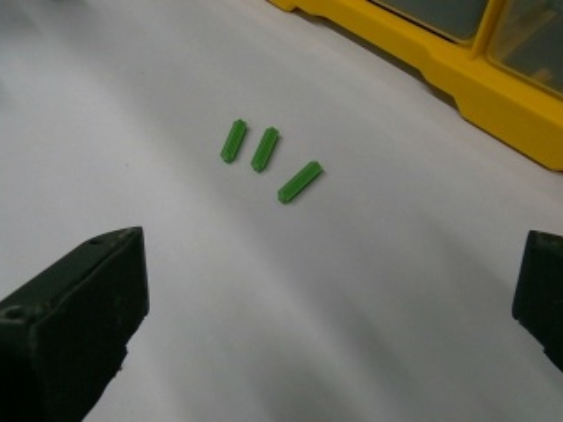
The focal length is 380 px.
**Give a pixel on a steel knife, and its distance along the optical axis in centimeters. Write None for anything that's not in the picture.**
None

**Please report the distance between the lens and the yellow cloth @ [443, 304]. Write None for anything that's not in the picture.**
None

**Point to any pegs, then give the depth in centimeters. Write None for anything that's not in the picture.**
[266, 150], 18.8 centimetres

**Give me the depth of the surface at [261, 396].**
12.9 centimetres

